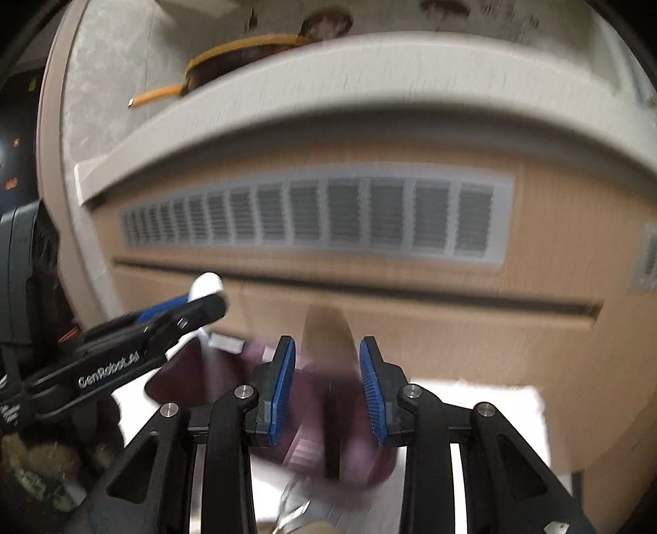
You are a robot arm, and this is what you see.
The straight-line distance between the blurred dark spoon at (328, 333) and the surface at (502, 293) is 19.1 cm.
The camera's distance to the surface at (162, 229) comes out to 31.3 cm.
From the lens, the blurred dark spoon at (328, 333) is about 28.4 cm away.
Measured from the camera, the surface at (501, 288) is 19.1 cm away.
The vector from the surface at (162, 229) to the surface at (338, 322) has a length of 28.6 cm.
The vector from the surface at (462, 391) to the surface at (374, 397) has a length of 22.2 cm.
